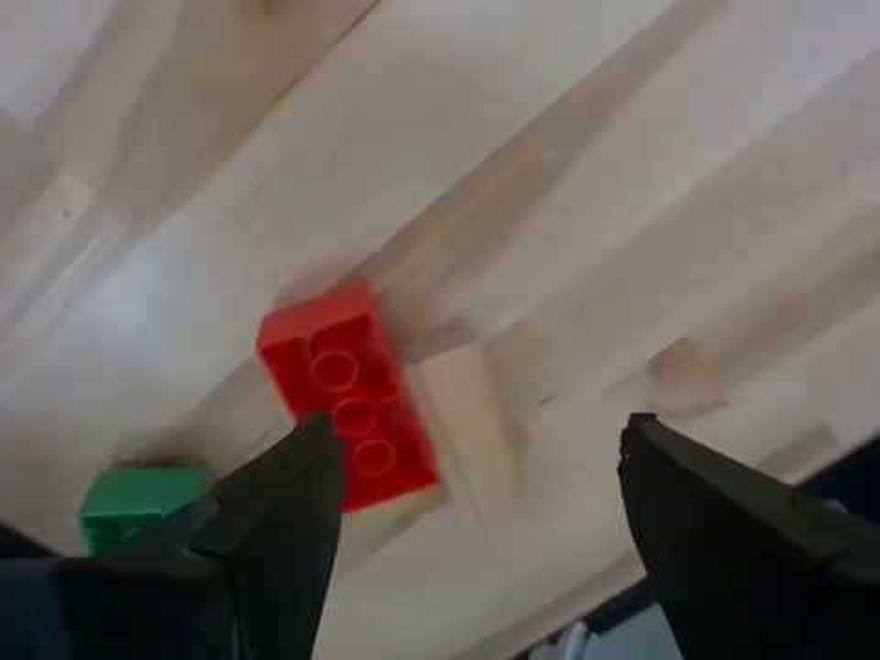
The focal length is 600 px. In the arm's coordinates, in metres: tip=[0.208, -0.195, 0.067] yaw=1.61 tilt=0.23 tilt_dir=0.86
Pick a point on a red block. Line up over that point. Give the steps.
Red block: pixel (325, 351)
Where the gripper would land: (421, 274)
Gap right in the picture: about -0.029 m
Gap up in the picture: about -0.011 m
Picture right, in the arm's axes = (cos(yaw), sin(yaw)) = (cos(1.61), sin(1.61)) = (-0.039, 0.999)
Picture up, in the arm's axes = (-sin(yaw), cos(yaw)) = (-0.999, -0.039)
Move = gap right * picture right + gap up * picture up = -0.029 * (-0.039, 0.999) + (-0.011) * (-0.999, -0.039) = (0.012, -0.029) m
Goal = tip + move = (0.208, -0.195) + (0.012, -0.029) = (0.220, -0.224) m
Length of the move = sqrt(0.012^2 + (-0.029)^2) = 0.031 m
Lined up already (within 0.02 m)? 0.031 >= 0.02, so no
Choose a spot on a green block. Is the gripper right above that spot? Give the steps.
Green block: pixel (138, 494)
Where the gripper would land: (421, 274)
Gap right in the picture: about -0.092 m
Gap up in the picture: about -0.062 m
Picture right, in the arm's axes = (cos(yaw), sin(yaw)) = (cos(1.61), sin(1.61)) = (-0.039, 0.999)
Picture up, in the arm's axes = (-sin(yaw), cos(yaw)) = (-0.999, -0.039)
Move = gap right * picture right + gap up * picture up = -0.092 * (-0.039, 0.999) + (-0.062) * (-0.999, -0.039) = (0.066, -0.089) m
Goal = tip + move = (0.208, -0.195) + (0.066, -0.089) = (0.274, -0.284) m
Length of the move = sqrt(0.066^2 + (-0.089)^2) = 0.111 m
Lined up (within 0.02 m)? 0.111 >= 0.02, so no
